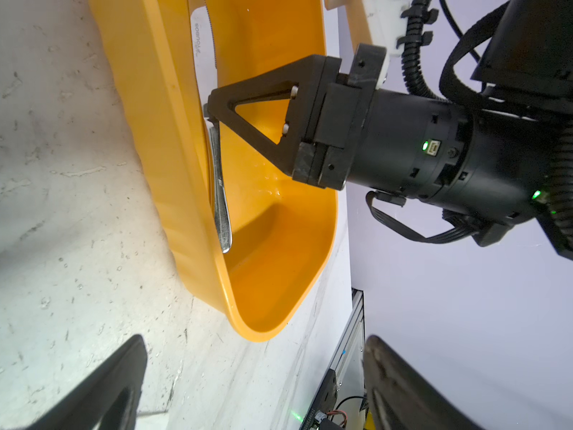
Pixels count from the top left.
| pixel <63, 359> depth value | 0.111 metres |
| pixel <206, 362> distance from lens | 0.197 metres |
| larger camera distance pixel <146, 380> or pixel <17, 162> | Pixel <146, 380> |
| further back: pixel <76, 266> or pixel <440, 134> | Pixel <440, 134> |
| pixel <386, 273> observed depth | 0.583 metres |
